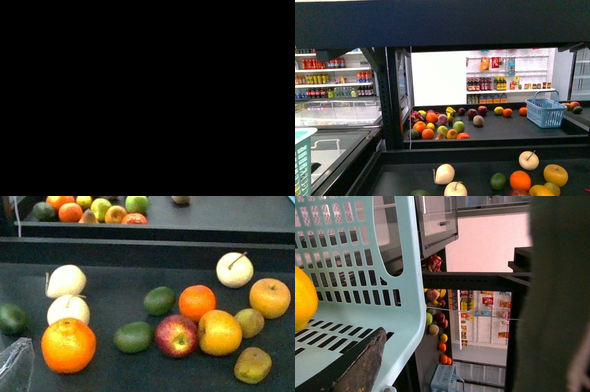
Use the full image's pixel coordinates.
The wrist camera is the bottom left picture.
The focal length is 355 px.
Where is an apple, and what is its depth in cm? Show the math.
Location: (176, 336)
Edges: (162, 352), (192, 321)
Apparent span = √((192 − 162)² + (352 − 321)²) = 43 px
Real span ≈ 8.1 cm
Depth = focal length × real span / apparent span = 355 × 8.1 / 43 = 66.9 cm
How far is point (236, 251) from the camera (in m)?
0.96
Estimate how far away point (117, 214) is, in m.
1.24
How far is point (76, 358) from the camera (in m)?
0.62
